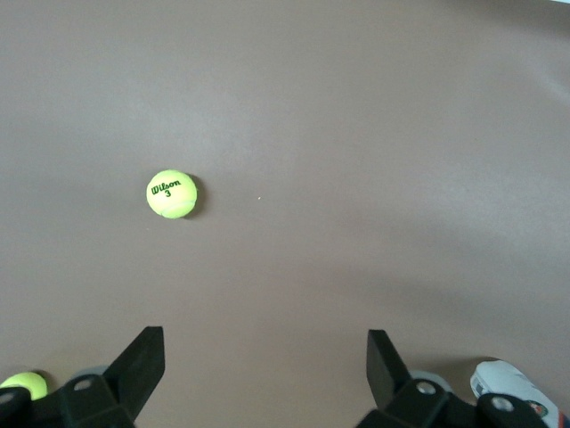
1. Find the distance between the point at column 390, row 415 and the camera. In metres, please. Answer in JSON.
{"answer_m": 0.091}
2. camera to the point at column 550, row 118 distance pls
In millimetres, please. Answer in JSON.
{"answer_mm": 481}
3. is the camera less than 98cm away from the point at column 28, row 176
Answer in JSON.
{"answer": true}
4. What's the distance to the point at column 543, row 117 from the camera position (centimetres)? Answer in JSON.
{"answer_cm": 48.2}
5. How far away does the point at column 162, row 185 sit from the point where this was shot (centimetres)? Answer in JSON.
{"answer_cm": 46.9}
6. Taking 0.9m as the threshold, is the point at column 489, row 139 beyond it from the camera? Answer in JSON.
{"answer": false}
